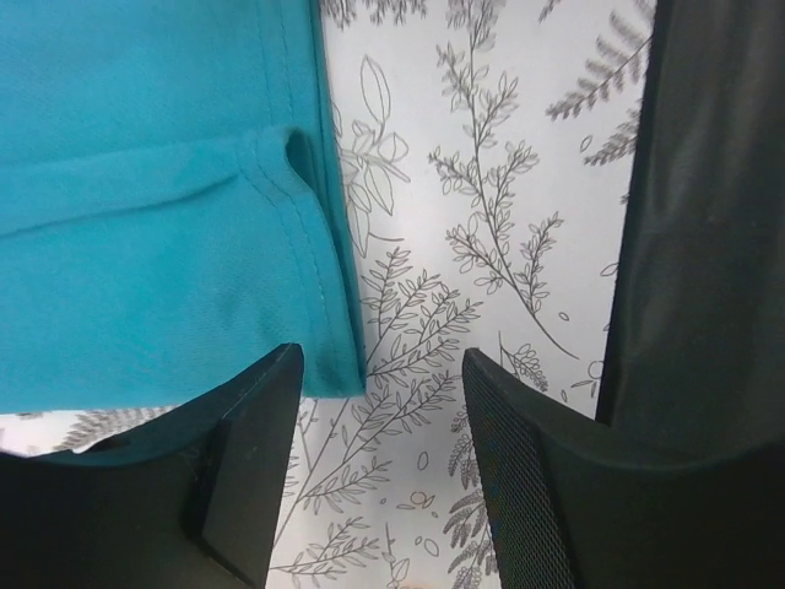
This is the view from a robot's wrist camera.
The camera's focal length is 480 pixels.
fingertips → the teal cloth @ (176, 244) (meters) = 0.082
